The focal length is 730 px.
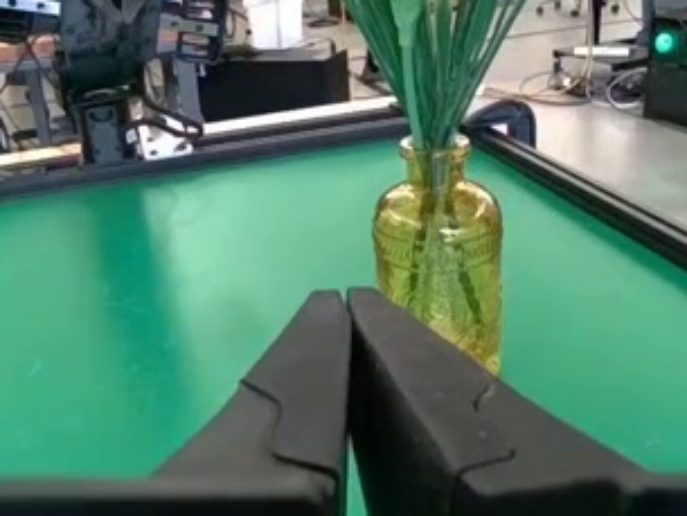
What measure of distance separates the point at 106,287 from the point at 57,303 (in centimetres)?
3.6

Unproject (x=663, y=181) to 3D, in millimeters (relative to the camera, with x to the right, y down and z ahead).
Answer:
(1160, -287, 2802)

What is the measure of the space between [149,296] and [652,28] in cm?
343.7

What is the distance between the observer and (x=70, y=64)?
64.8 centimetres

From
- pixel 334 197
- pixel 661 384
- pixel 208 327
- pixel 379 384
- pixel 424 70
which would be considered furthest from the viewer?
pixel 334 197

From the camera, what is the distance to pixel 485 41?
1.033ft

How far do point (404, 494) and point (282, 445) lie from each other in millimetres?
20

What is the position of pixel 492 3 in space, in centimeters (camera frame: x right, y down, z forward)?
(6.0, -10.4, 29.8)

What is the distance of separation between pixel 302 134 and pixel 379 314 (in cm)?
69.6

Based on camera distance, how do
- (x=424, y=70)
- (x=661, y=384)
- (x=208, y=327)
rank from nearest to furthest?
1. (x=424, y=70)
2. (x=661, y=384)
3. (x=208, y=327)

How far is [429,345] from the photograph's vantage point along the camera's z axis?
87 mm

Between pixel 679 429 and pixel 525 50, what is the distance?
15.301 ft

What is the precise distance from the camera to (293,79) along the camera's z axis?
259.3 cm

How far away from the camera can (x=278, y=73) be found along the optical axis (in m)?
2.595

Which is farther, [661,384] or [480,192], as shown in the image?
[661,384]

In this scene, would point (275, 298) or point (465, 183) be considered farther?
point (275, 298)

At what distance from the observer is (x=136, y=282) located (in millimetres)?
521

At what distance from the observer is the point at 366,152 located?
748 mm

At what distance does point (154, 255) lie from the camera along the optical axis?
1.832ft

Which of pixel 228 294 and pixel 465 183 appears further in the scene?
pixel 228 294

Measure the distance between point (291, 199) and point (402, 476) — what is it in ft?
1.895

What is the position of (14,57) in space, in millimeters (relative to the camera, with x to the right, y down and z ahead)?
(-865, -526, 1805)

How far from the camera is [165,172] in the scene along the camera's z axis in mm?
728
